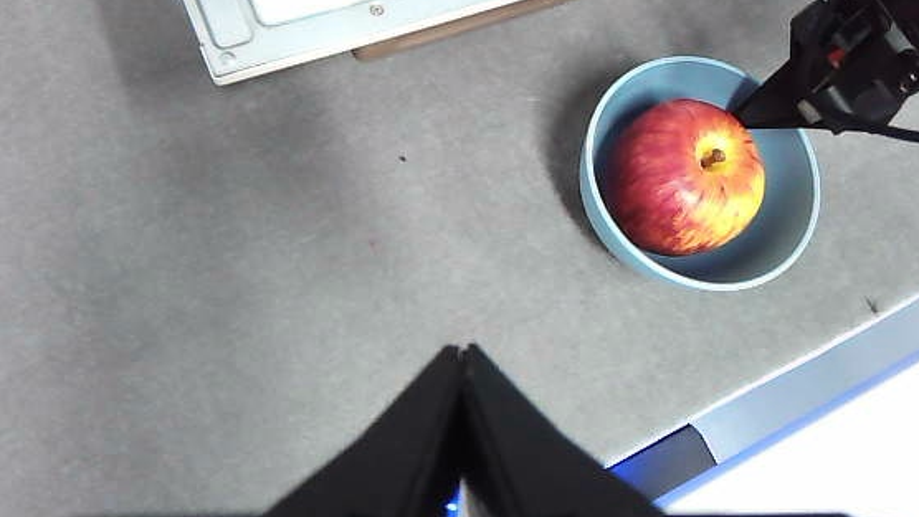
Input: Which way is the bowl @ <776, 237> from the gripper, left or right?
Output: Right.
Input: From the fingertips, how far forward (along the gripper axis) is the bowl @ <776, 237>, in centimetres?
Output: ~23.0 centimetres.
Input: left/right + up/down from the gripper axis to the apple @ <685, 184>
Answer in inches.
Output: Right 4.1 inches; down 1.4 inches.
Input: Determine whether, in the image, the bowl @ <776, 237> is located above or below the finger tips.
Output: Above.
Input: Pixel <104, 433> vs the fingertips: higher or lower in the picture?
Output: Lower.
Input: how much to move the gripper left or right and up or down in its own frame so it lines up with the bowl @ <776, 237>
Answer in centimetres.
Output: Right 15.6 centimetres; down 6.7 centimetres.
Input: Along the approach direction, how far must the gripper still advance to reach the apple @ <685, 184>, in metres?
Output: ~0.216 metres.
